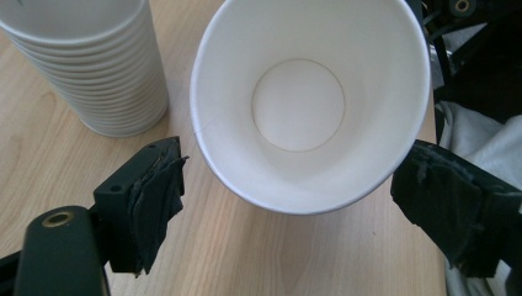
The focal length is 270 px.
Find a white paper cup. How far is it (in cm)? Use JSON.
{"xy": [310, 85], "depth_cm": 10.9}
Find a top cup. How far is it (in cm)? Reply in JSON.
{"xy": [35, 20], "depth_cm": 11.5}
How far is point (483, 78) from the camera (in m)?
0.32
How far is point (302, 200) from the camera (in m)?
0.08
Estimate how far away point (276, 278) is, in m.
0.19
